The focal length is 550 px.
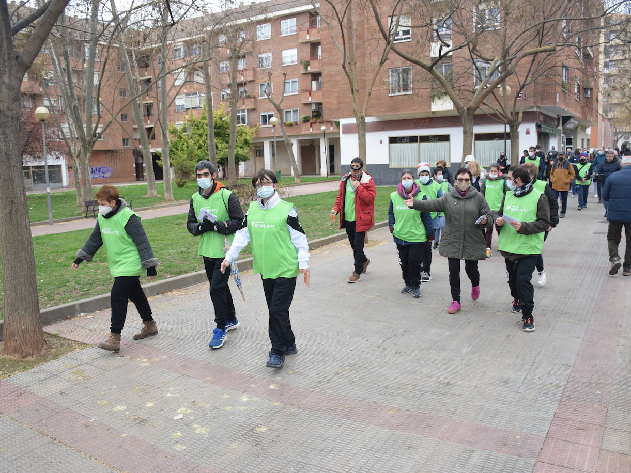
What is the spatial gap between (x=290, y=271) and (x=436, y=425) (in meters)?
1.91

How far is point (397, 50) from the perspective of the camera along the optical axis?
1521 centimetres

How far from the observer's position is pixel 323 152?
5118cm

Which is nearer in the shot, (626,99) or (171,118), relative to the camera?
(626,99)

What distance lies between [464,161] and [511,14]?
989cm

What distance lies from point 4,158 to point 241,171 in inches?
1929

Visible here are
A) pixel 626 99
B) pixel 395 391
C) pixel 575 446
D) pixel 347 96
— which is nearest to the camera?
pixel 575 446

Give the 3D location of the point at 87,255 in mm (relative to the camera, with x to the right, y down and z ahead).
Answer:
(-2395, 198, 5773)

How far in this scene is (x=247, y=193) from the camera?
50.7 feet

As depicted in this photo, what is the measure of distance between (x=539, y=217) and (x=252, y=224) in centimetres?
331

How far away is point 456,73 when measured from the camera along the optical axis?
2700 centimetres

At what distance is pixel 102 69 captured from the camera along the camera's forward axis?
1916cm

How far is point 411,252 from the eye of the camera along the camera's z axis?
25.5 feet

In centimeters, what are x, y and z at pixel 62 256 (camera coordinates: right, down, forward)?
(-504, 40, 1095)

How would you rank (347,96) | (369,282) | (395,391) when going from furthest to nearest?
(347,96) → (369,282) → (395,391)

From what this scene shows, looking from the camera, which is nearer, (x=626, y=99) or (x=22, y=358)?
(x=22, y=358)

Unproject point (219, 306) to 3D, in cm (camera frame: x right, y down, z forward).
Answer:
(-102, 75, 584)

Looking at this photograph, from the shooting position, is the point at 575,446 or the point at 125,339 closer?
the point at 575,446

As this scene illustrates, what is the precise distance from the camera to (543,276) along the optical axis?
8322 mm

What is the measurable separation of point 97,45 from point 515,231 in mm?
19457

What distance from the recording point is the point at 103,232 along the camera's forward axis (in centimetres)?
575

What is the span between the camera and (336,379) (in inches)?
196

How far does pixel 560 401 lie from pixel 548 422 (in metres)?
0.41
